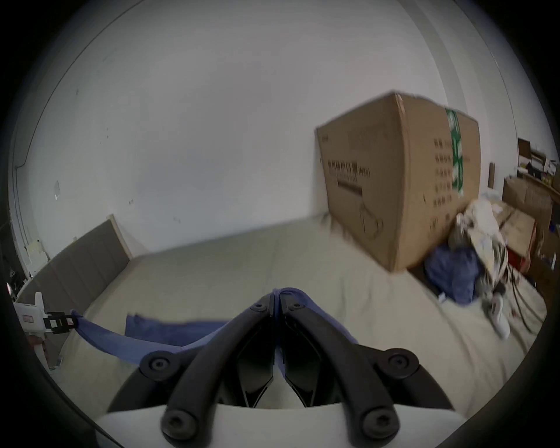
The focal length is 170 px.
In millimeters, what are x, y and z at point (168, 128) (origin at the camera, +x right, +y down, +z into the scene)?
(-636, -547, 702)

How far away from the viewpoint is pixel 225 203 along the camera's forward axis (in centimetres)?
90.7

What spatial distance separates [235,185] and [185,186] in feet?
1.008

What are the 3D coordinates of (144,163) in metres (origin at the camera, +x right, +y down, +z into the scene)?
(-0.836, -0.375, 0.753)

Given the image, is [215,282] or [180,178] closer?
[215,282]

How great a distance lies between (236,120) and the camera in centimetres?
74.0

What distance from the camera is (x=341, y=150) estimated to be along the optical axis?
583 millimetres

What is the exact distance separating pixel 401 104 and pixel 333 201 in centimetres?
62.4

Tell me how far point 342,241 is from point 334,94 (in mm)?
808

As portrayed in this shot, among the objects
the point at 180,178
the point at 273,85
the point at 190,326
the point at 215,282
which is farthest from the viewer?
the point at 180,178

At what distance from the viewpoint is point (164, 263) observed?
758mm

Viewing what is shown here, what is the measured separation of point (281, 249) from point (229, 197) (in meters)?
0.441

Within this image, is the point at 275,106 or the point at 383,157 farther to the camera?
the point at 275,106

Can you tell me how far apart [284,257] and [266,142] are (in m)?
0.592

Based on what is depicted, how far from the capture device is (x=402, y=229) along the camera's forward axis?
1.161 feet

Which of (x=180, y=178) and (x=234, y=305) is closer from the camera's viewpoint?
(x=234, y=305)

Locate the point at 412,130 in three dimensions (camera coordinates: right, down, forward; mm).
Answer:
(296, -210, 252)

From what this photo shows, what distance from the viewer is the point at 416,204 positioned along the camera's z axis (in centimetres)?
32.3

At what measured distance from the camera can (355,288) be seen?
0.409 metres

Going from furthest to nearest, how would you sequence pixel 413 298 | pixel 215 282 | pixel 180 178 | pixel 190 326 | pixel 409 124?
pixel 180 178 > pixel 215 282 > pixel 190 326 > pixel 413 298 > pixel 409 124

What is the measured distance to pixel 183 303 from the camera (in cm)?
46.4

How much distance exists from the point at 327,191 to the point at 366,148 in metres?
0.486

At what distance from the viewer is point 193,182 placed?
843 millimetres
